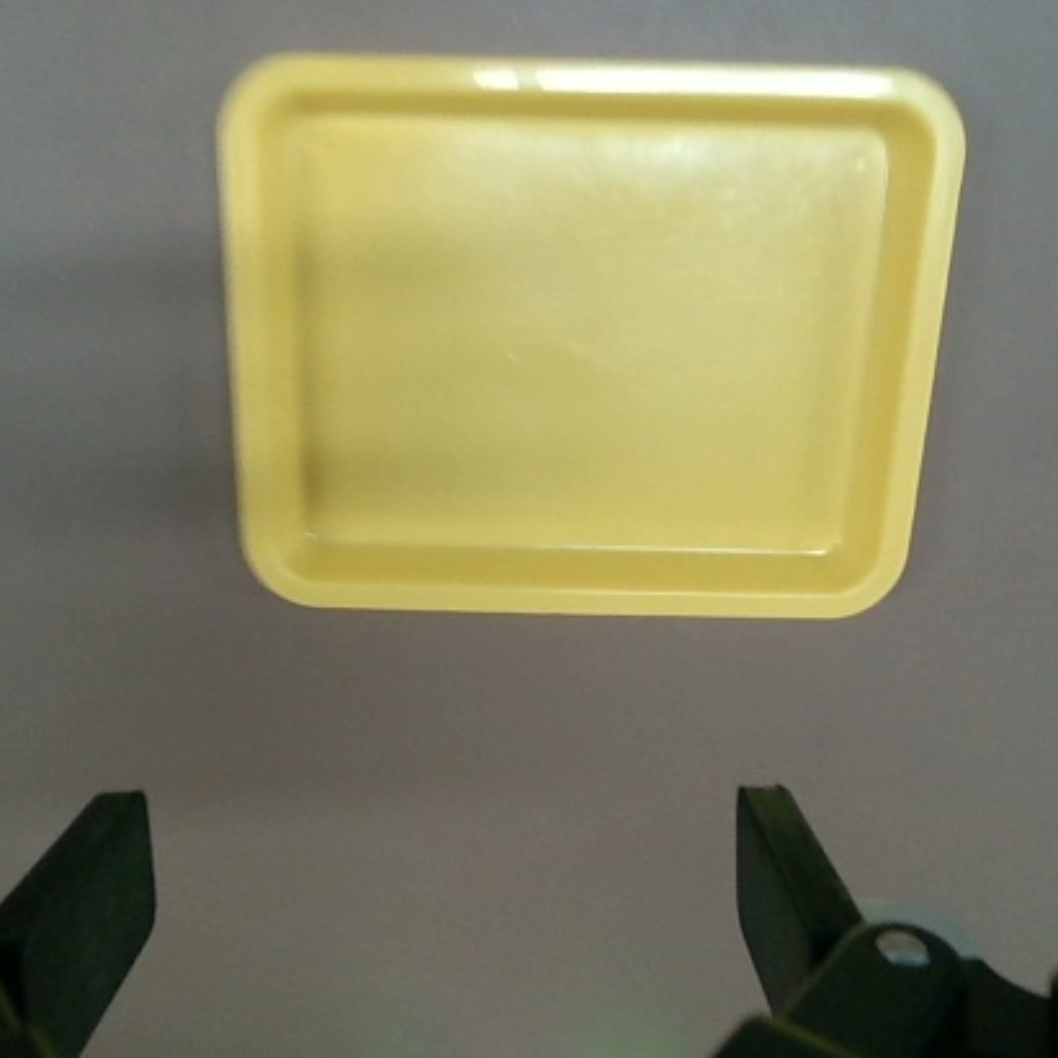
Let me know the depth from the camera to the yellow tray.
49.0 cm
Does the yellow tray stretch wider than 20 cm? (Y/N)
Y
